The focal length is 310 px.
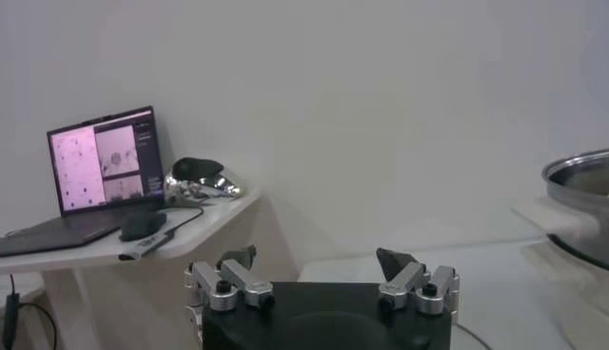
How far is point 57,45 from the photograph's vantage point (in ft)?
2.851

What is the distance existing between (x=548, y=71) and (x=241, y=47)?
0.660m

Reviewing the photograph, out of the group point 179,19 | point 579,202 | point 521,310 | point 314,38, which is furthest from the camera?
point 179,19

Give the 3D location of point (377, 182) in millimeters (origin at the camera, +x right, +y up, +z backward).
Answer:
(166, -13, -730)

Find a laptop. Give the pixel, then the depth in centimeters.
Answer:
[101, 163], 85.2 centimeters

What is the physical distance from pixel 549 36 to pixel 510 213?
36.0 centimetres

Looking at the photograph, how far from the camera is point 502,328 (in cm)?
44.9

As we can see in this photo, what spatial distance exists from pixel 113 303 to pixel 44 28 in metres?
0.835

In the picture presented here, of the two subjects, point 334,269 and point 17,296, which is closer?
point 334,269

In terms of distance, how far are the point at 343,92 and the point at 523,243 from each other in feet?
1.644

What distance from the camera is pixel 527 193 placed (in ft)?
2.159

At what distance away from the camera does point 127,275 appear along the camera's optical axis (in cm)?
94.9

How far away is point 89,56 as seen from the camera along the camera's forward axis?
85.2 centimetres

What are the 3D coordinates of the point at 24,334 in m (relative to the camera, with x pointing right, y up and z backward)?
(-0.912, -0.510, -1.006)

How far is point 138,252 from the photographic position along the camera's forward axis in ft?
1.444

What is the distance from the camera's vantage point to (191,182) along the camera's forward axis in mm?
744

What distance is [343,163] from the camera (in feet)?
2.429

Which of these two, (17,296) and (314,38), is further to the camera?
(17,296)
